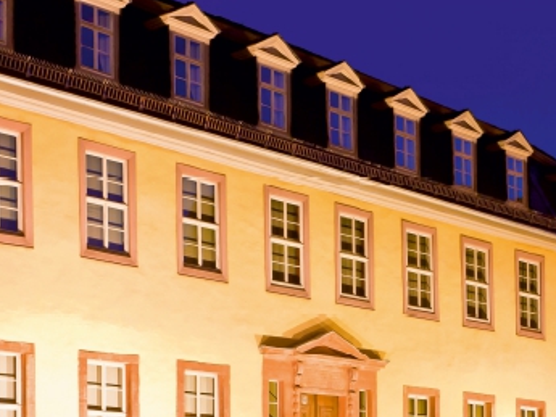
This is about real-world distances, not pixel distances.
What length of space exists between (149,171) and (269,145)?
2988mm

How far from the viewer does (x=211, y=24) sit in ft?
88.5

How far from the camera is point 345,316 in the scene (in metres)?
29.6

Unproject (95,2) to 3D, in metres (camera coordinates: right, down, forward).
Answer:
(-3.03, -3.44, 25.02)

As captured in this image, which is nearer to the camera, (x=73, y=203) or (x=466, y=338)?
(x=73, y=203)

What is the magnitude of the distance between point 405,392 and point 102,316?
8.75 metres

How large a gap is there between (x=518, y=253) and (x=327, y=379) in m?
7.92

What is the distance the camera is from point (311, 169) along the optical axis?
28632 millimetres

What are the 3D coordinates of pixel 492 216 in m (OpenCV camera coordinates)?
(4.86, 0.18, 33.33)

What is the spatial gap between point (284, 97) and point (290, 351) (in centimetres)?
498

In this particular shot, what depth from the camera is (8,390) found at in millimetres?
23142

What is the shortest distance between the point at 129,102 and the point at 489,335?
39.7ft

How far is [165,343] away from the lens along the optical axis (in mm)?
25571

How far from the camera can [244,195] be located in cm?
2742

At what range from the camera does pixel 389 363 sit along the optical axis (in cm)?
3048

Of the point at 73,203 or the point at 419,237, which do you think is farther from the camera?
the point at 419,237

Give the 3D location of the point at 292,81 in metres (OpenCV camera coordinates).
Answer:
(0.29, -2.52, 29.44)

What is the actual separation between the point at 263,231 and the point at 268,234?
0.46 ft

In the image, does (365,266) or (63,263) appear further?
(365,266)

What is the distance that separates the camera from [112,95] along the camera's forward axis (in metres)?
24.8

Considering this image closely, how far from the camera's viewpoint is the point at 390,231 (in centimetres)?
3098
